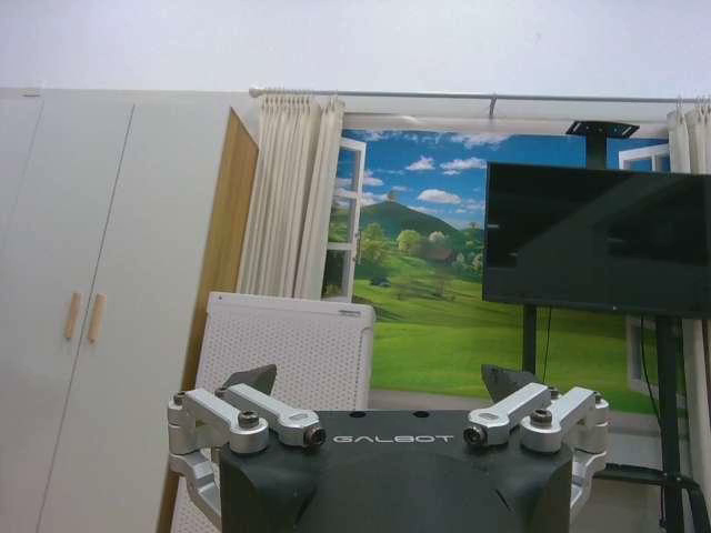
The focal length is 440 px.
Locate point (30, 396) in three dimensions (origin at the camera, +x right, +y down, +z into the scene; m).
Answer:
(-1.142, 0.434, 1.503)

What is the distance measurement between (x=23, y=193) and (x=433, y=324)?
173.4 cm

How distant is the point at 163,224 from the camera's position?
159.5 cm

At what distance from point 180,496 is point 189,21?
2.451 metres

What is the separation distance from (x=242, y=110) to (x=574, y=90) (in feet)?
5.437

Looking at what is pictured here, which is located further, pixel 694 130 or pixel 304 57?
pixel 304 57

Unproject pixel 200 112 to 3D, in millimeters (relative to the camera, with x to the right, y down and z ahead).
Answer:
(-613, -621, 1685)

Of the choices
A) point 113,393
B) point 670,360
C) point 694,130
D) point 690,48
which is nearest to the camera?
point 113,393

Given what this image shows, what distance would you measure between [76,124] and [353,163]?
117.6 centimetres

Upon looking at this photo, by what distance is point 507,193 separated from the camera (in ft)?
5.639

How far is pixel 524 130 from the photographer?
6.802 feet

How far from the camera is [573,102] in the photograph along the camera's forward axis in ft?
6.711

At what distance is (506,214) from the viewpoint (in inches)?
67.13

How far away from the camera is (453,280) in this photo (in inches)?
76.83

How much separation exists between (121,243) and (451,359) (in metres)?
1.388

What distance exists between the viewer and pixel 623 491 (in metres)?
1.700

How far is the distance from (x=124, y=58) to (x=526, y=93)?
86.97 inches

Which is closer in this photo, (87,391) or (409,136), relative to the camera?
(87,391)

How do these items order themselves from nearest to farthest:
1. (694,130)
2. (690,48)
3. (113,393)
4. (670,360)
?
(113,393), (670,360), (694,130), (690,48)

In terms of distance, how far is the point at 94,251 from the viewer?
159.7 cm

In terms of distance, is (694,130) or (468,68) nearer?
(694,130)

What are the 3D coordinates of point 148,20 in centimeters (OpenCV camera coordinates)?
(-122.2, -146.6, 251.0)

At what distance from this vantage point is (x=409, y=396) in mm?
1865
